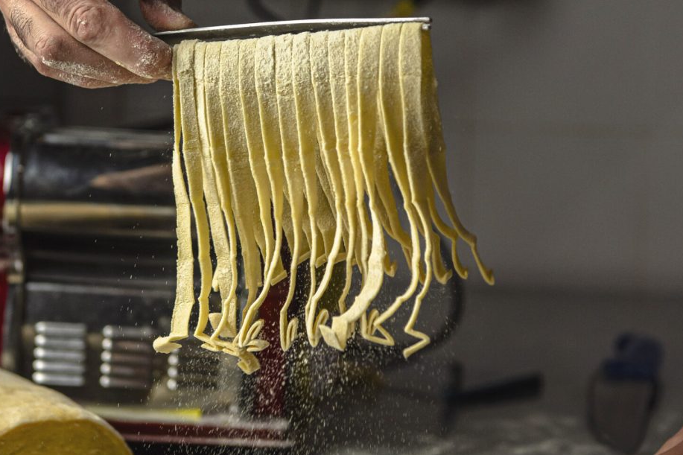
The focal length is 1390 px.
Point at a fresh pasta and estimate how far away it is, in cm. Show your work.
Position in the image: (308, 187)
Edge pixels: (258, 368), (340, 30)
Span in the image = sqrt((340 - 258)^2 + (368 - 30)^2) = 348 px
True span ≈ 16.5 cm
Distance from the camera = focal length * true span / span in the image = 1390 * 16.5 / 348 = 65.9 cm
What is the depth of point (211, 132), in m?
0.665
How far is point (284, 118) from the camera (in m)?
0.663
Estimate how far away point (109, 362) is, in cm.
76.5
